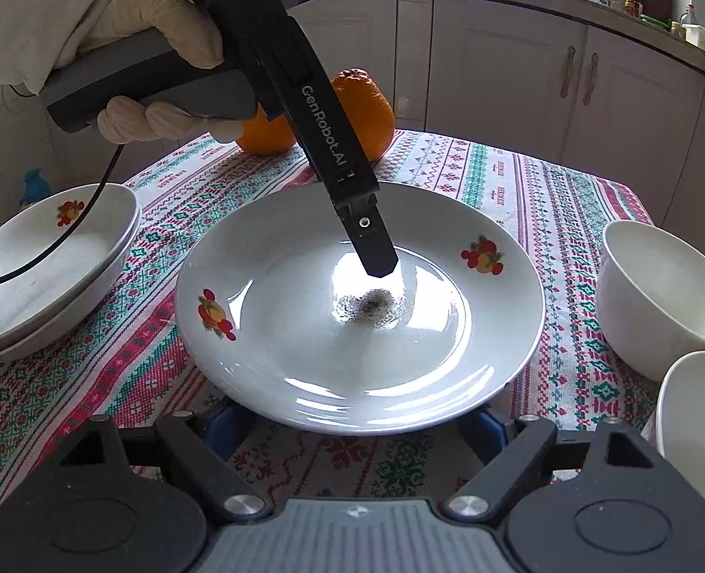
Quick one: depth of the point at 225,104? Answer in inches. 6.8 in
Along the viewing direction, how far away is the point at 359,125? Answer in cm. 32.7 cm
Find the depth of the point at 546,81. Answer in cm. 75.6 cm
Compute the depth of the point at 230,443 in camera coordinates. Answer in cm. 10.5 cm
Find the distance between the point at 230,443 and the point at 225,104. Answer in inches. 6.3 in
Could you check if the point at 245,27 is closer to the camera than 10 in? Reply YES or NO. YES
